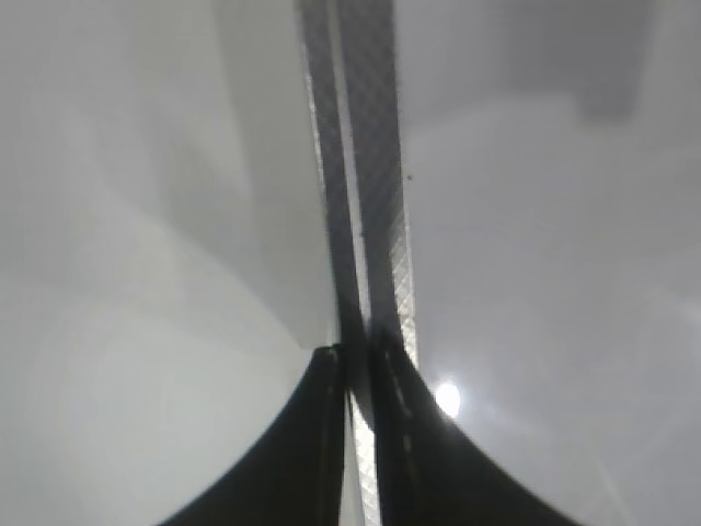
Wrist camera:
need distance the spot at pixel column 417, row 392 to the spot at pixel column 503, row 392
I need it in cm. A rough figure will do. Answer: Best guess: 5 cm.
What distance separates the spot at pixel column 417, row 392 from the camera in cm? A rough figure will do. Answer: The depth is 9 cm.
30 cm: is the spot at pixel column 411, row 350 farther than that from the camera? Answer: No
distance camera the spot at pixel column 81, row 286
I need it in cm. A rough figure will do. Answer: 12 cm.
distance from camera to the spot at pixel column 267, row 178 in cm? A rough figure will do. Answer: 11 cm, roughly.
